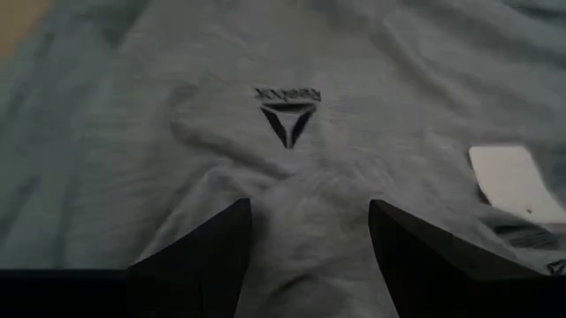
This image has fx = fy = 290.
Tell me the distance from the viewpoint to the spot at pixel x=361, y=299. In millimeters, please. 133 mm
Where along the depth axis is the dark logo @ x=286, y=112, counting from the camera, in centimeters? 17.6 cm
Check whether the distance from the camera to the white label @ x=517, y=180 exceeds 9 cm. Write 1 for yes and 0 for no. 1
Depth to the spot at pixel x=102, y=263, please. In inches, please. 5.0 in
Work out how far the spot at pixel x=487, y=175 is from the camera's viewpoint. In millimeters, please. 173 mm
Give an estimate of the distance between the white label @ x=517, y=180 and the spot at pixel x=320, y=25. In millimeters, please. 167 mm
